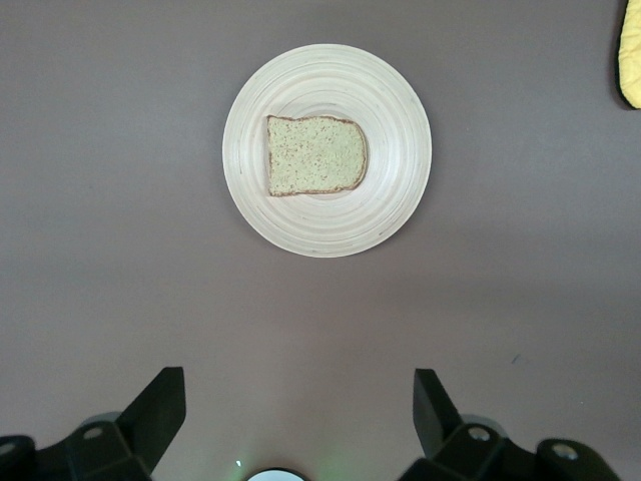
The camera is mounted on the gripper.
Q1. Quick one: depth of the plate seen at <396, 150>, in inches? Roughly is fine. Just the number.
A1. 22

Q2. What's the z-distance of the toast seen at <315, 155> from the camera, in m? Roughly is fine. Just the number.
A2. 0.57

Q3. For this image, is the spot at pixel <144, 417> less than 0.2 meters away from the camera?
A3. Yes.

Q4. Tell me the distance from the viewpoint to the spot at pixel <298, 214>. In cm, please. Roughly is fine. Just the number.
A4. 60

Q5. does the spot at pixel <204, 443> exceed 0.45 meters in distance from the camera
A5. Yes.

